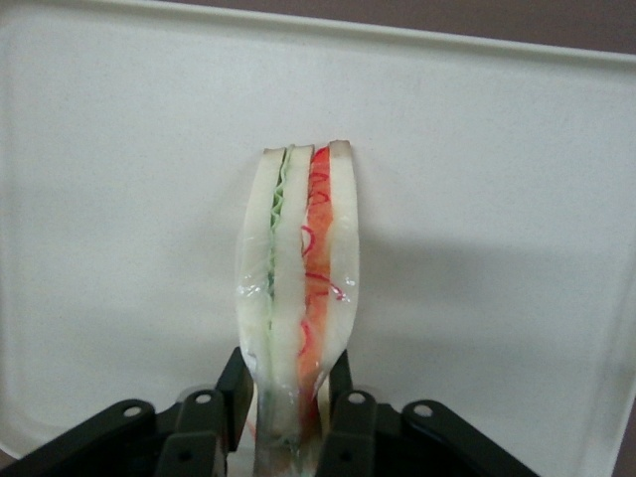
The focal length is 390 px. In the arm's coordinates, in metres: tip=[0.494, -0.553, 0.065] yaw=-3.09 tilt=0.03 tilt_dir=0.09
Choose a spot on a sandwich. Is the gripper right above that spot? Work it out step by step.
Sandwich: at (298, 268)
Where the gripper would land: (292, 367)
Offset right in the picture ≈ 0.005 m
Offset up in the picture ≈ 0.047 m
Picture right, in the arm's axes = (cos(yaw), sin(yaw)) = (cos(-3.09), sin(-3.09)) = (-0.999, -0.052)
Picture up, in the arm's axes = (-sin(yaw), cos(yaw)) = (0.052, -0.999)
Move = offset right × picture right + offset up × picture up = 0.005 × (-0.999, -0.052) + 0.047 × (0.052, -0.999) = (-0.003, -0.047) m
Goal = tip + move = (0.494, -0.553) + (-0.003, -0.047) = (0.491, -0.600) m
Distance to move = √((-0.003)² + (-0.047)²) = 0.047 m
Lined up (within 0.02 m)? 0.047 ≥ 0.02, so no
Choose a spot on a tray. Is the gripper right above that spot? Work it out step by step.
Tray: at (496, 199)
Where the gripper would land: (292, 367)
Offset right in the picture ≈ 0.105 m
Offset up in the picture ≈ 0.067 m
Picture right, in the arm's axes = (cos(yaw), sin(yaw)) = (cos(-3.09), sin(-3.09)) = (-0.999, -0.052)
Picture up, in the arm's axes = (-sin(yaw), cos(yaw)) = (0.052, -0.999)
Move = offset right × picture right + offset up × picture up = 0.105 × (-0.999, -0.052) + 0.067 × (0.052, -0.999) = (-0.101, -0.072) m
Goal = tip + move = (0.494, -0.553) + (-0.101, -0.072) = (0.393, -0.625) m
Distance to move = √((-0.101)² + (-0.072)²) = 0.124 m
Lined up (within 0.02 m)? 0.124 ≥ 0.02, so no
